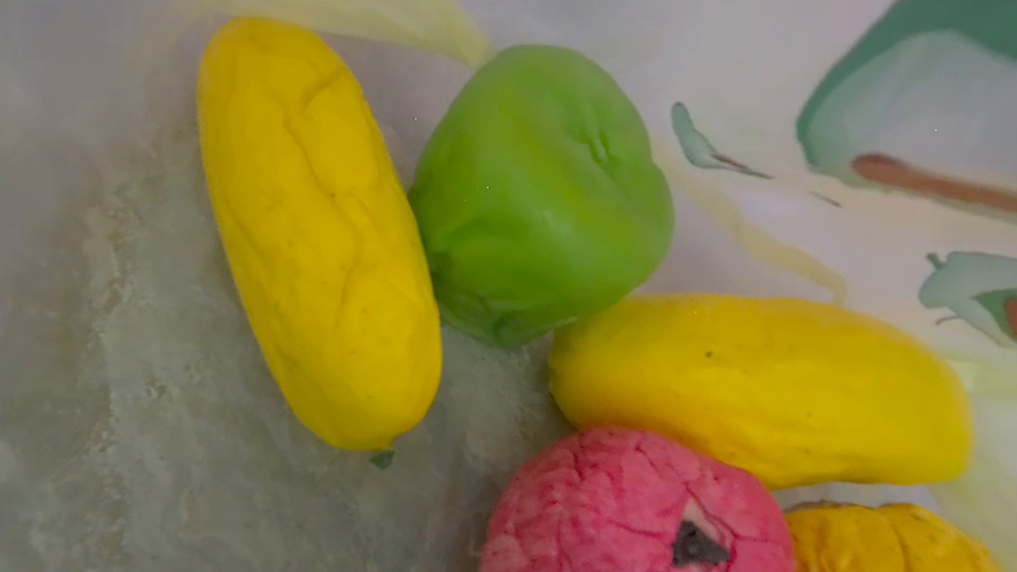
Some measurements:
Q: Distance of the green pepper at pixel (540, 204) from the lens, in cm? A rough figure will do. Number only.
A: 15
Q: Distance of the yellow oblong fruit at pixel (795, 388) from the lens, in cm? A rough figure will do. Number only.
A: 17
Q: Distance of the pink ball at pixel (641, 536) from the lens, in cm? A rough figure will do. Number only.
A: 13
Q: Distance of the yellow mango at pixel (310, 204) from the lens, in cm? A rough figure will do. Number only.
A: 14
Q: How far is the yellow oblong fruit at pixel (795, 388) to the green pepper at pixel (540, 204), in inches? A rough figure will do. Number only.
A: 4
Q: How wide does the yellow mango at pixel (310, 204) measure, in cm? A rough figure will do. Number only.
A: 5
